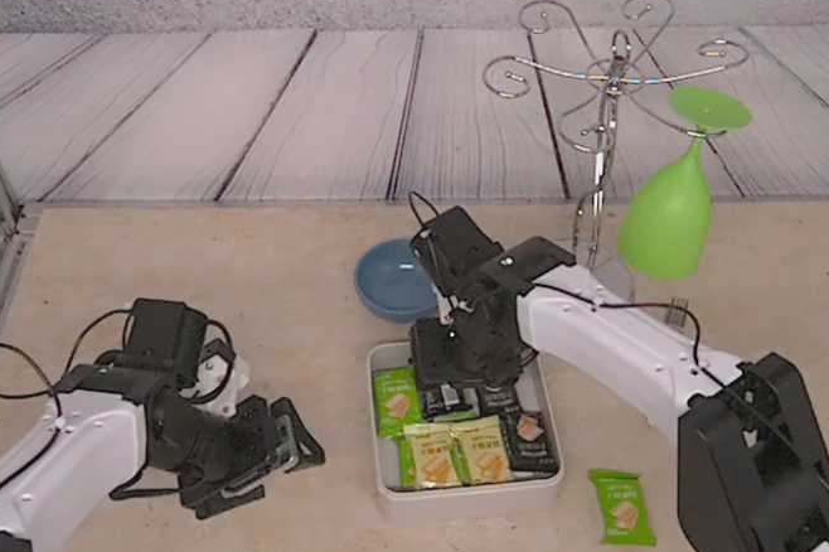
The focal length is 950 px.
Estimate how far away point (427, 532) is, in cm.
94.6
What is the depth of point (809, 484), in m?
0.630
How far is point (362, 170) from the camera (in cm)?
124.0
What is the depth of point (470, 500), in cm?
94.3
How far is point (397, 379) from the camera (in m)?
1.026
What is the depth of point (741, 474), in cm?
60.0
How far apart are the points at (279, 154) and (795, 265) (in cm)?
66.2
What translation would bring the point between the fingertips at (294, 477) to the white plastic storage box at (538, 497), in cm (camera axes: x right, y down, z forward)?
23.8, 3.3, 6.1
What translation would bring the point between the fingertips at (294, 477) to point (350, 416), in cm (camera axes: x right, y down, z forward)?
4.5, -3.6, 14.2
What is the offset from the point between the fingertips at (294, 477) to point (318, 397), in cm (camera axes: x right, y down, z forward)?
0.7, -5.3, 16.9
